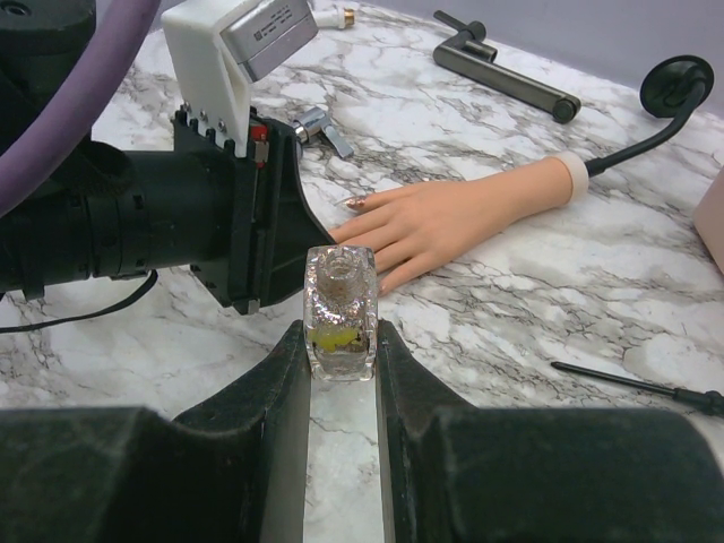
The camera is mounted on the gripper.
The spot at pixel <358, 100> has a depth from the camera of 52.0 cm.
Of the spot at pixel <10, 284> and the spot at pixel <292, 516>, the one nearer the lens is the spot at pixel <292, 516>.
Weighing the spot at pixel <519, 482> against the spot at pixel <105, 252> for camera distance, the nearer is the spot at pixel <519, 482>.
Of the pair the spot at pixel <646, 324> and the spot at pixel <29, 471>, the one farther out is the spot at pixel <646, 324>.
